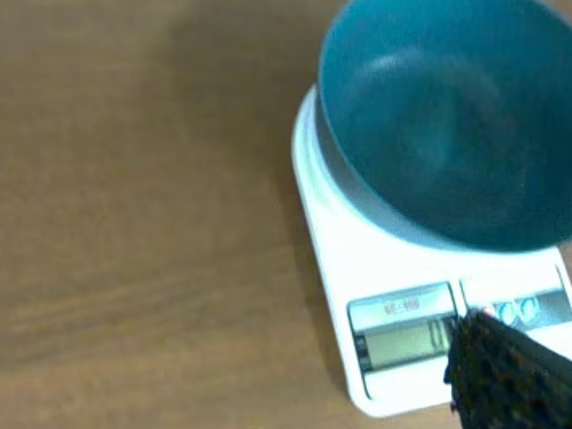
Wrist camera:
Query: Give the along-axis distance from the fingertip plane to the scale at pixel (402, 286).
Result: 17.4 centimeters in the pointing direction.
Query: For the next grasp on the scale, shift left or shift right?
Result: Right, judging by the image.
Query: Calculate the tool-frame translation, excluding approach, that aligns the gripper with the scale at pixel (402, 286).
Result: Shift 11.2 centimeters to the right and 13.9 centimeters down.
